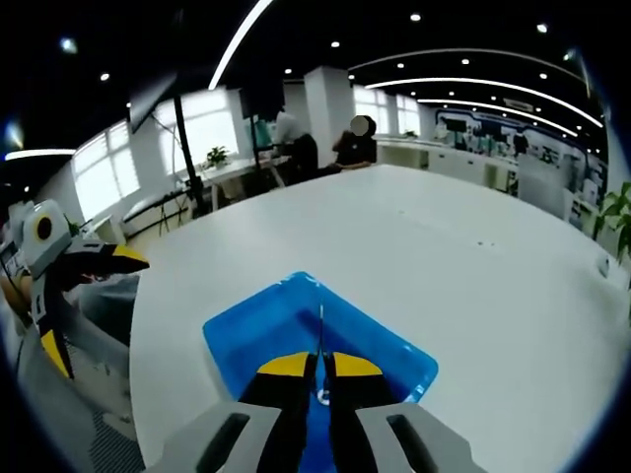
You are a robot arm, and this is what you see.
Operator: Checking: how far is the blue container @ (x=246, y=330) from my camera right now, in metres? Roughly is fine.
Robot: 0.20 metres
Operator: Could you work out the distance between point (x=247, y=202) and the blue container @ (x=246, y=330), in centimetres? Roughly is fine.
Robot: 57 centimetres
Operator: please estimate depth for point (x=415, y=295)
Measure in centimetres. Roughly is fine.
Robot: 24 centimetres
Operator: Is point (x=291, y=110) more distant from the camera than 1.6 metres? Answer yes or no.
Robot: Yes
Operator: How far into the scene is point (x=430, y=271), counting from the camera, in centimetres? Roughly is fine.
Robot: 28 centimetres
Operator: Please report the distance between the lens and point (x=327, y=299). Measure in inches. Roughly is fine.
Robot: 8 inches
